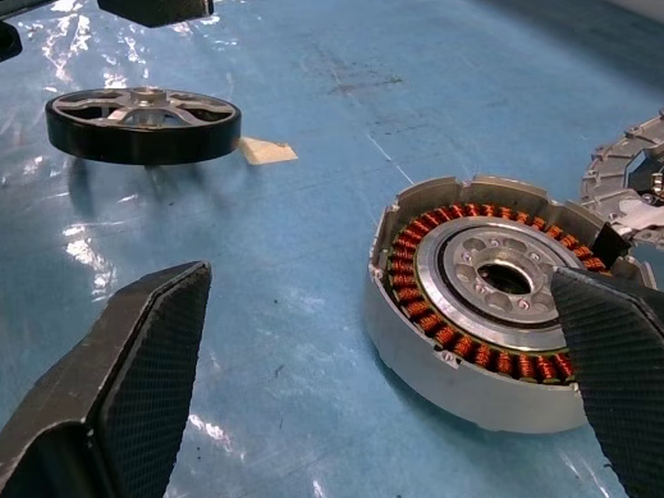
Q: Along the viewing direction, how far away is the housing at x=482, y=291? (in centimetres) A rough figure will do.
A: ~15 centimetres
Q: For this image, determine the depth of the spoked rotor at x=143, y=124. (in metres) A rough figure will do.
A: ~0.20 metres
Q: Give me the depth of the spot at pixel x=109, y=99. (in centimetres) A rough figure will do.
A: ~21 centimetres
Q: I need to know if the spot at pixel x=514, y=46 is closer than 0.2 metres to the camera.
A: no
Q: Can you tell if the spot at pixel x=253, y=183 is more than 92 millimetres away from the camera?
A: yes
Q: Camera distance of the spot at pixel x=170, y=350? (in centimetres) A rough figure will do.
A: ~8 centimetres
